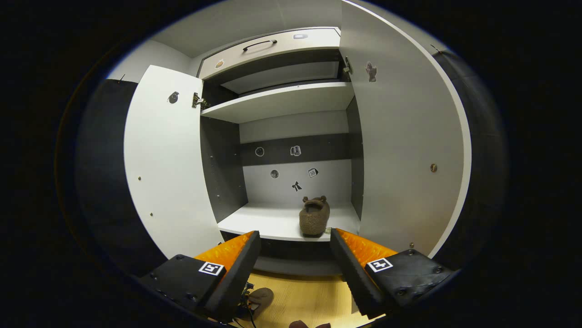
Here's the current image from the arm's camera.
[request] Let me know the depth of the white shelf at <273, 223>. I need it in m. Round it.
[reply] 0.48 m
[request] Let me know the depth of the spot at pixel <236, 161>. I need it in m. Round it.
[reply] 0.64 m
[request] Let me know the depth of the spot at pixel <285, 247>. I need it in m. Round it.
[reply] 0.55 m
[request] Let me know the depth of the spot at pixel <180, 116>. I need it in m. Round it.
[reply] 0.30 m
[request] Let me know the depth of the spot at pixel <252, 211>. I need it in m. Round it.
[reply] 0.59 m
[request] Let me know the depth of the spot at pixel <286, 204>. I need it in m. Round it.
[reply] 0.66 m
